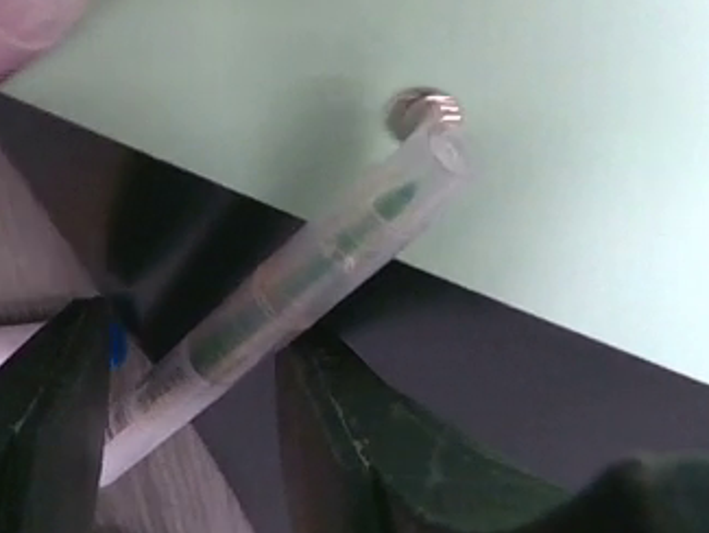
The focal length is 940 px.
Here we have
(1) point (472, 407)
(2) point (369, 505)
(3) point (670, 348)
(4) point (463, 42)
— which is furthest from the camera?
(1) point (472, 407)

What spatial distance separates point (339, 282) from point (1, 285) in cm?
6.9

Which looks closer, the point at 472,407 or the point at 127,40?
the point at 127,40

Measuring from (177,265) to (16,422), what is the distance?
5.4 centimetres

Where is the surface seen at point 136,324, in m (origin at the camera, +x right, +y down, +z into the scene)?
(-0.036, 0.009, 0.152)

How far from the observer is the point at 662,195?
0.115m

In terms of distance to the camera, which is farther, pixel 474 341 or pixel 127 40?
pixel 474 341

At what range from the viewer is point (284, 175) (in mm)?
117

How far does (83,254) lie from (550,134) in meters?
0.074

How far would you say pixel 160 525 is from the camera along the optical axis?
196 mm

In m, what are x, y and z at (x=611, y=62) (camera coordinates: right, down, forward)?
(0.027, -0.022, 0.105)

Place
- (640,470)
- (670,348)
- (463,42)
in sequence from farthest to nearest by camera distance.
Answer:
(670,348), (463,42), (640,470)

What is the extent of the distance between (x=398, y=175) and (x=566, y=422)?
6.0 centimetres

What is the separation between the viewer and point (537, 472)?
0.519 feet

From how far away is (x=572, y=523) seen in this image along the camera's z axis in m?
0.038

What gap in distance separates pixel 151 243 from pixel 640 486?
11.1cm

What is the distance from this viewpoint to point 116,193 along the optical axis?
0.134 metres

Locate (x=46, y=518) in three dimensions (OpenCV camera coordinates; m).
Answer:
(-0.026, 0.021, 0.077)

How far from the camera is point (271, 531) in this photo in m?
0.186

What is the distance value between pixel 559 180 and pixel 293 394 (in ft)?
0.136

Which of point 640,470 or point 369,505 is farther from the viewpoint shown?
point 369,505

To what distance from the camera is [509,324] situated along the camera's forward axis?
13.9 centimetres

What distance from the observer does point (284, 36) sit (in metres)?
0.106
